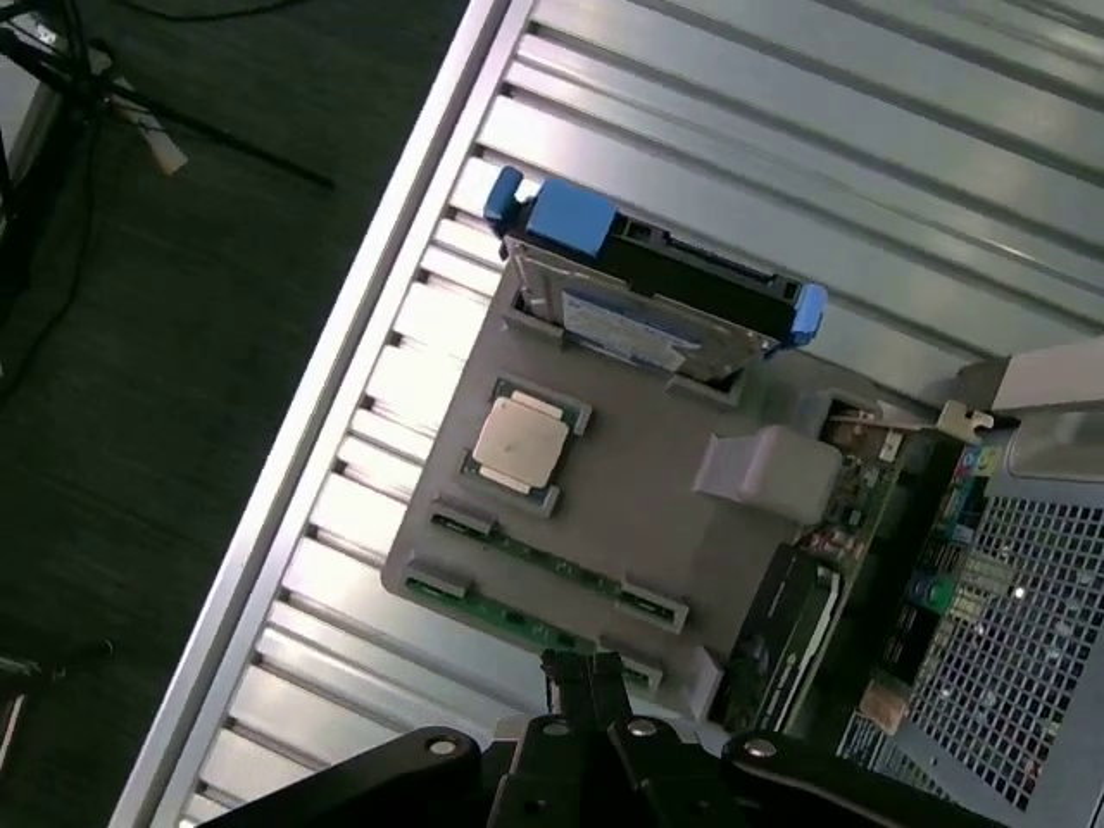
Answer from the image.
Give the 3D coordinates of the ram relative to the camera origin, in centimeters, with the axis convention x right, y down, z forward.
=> (0.3, 7.5, 36.2)
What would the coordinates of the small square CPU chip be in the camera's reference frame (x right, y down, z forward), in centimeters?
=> (-1.6, 1.0, 36.3)
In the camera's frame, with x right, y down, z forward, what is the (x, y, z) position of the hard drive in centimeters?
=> (4.4, -3.6, 26.1)
